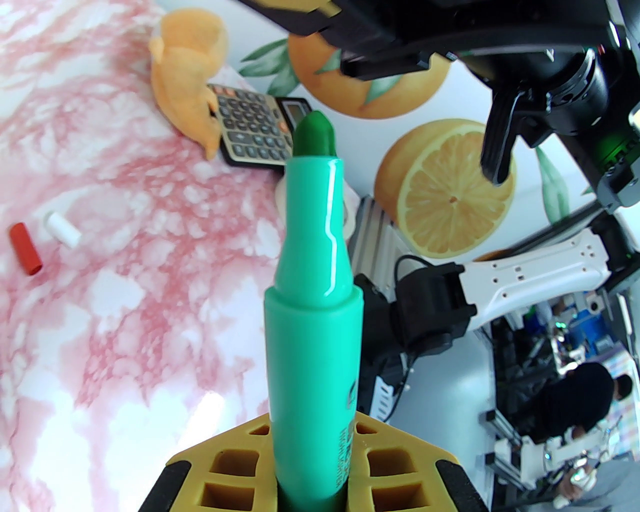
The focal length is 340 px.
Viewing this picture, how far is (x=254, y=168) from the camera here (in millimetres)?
414

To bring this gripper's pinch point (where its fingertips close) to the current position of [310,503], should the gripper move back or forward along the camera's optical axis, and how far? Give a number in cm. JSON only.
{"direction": "back", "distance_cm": 4.0}

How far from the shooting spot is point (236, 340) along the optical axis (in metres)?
0.29

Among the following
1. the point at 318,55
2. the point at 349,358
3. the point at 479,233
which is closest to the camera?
the point at 349,358

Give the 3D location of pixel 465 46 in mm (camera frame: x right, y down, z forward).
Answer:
(36, -48, 59)

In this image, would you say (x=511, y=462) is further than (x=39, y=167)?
Yes

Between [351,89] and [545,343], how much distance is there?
333.3 cm

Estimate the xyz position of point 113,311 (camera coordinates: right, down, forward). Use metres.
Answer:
(-0.148, 0.040, 0.219)

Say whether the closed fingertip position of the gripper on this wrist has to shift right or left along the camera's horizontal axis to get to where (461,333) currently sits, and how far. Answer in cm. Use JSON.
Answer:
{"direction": "right", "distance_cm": 15.9}

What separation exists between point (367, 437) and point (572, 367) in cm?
355.2

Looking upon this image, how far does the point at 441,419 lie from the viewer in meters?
0.48

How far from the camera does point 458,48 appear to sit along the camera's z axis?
0.201 feet

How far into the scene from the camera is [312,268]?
1.74 inches

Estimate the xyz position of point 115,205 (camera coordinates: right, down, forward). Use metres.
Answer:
(-0.169, -0.045, 0.254)

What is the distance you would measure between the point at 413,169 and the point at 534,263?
13.22 inches

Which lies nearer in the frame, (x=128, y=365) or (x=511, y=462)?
(x=128, y=365)

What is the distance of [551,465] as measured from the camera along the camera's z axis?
58.6 cm

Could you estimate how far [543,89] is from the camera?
0.258 ft

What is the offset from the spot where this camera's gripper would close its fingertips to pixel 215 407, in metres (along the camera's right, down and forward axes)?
(-0.071, 0.075, 0.154)

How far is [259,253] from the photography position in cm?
36.0

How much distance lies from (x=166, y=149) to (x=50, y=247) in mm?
171

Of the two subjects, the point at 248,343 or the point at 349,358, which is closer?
the point at 349,358

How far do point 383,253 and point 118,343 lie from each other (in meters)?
0.45

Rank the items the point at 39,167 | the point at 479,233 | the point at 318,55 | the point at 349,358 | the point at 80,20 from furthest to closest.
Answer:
the point at 479,233
the point at 318,55
the point at 80,20
the point at 39,167
the point at 349,358

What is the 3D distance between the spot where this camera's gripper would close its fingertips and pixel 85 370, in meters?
0.18

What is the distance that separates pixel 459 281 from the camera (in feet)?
1.03

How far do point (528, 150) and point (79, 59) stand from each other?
70.4 cm
